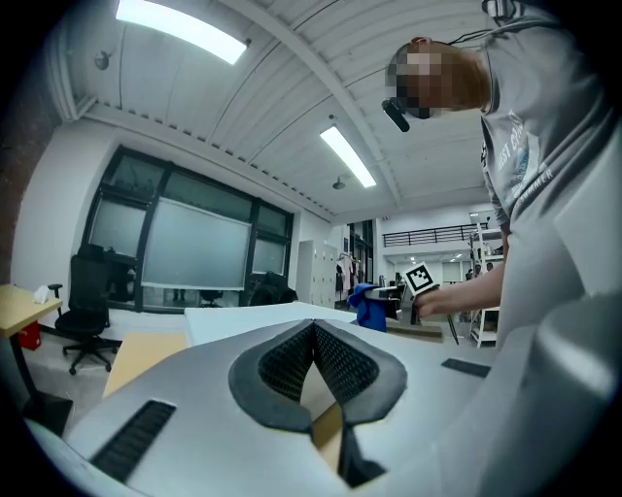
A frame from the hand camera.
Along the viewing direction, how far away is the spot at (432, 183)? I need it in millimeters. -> 2222 millimeters
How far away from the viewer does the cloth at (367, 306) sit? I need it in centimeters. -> 38.8 centimeters
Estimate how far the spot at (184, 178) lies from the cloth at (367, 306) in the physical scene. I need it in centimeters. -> 305.8 centimeters
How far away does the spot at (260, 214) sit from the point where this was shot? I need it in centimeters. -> 302.0 centimeters
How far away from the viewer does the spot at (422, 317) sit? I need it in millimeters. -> 296 millimeters
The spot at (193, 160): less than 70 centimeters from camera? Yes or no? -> No
